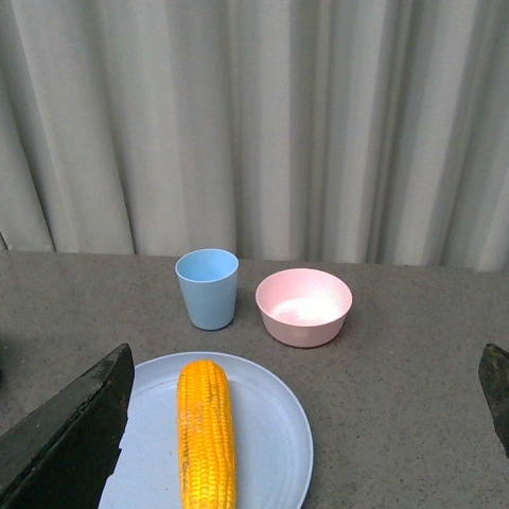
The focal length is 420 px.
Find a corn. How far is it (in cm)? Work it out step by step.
Position in the image: (206, 433)
Opposite edges: (177, 435), (234, 433)
Size in pixels = √((234 − 177)² + (435 − 433)²) = 57 px
Physical size ≈ 4.8 cm
Distance = focal length × physical size / size in pixels = 420 × 4.8 / 57 = 35.4 cm
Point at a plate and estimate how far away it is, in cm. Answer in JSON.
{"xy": [279, 435], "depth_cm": 38.9}
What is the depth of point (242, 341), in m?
0.517
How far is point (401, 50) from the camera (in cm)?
55.2
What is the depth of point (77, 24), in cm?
53.2
